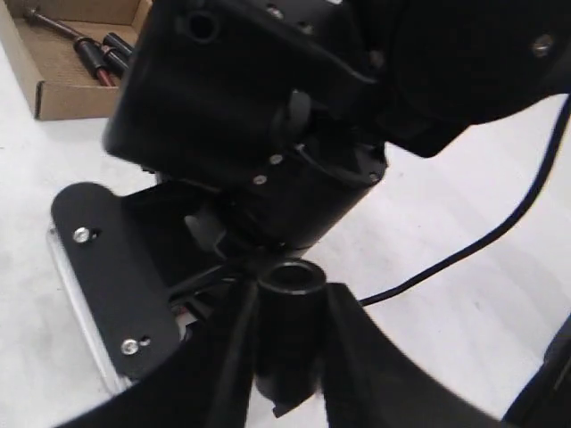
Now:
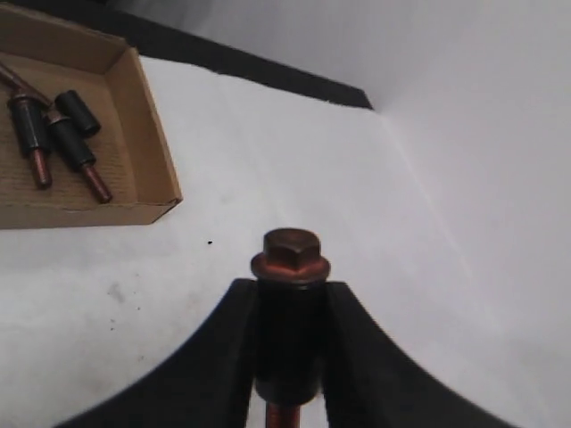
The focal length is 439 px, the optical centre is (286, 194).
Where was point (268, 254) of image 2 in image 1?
moved
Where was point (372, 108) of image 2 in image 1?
hidden
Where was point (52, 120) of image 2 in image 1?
[104, 51]
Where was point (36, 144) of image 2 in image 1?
[98, 65]
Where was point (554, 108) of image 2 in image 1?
out of view
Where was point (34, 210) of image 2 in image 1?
[110, 92]
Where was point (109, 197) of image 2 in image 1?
hidden
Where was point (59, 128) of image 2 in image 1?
[111, 55]
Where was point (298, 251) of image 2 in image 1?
moved
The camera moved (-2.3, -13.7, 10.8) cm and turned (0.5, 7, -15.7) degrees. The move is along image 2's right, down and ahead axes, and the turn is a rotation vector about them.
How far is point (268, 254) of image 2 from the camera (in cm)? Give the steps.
Match in image 1: it moved, so can't triangulate
Depth ~ 10.9 cm
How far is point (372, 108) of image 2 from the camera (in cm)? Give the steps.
Match in image 1: hidden, so can't triangulate
Depth ~ 80.3 cm
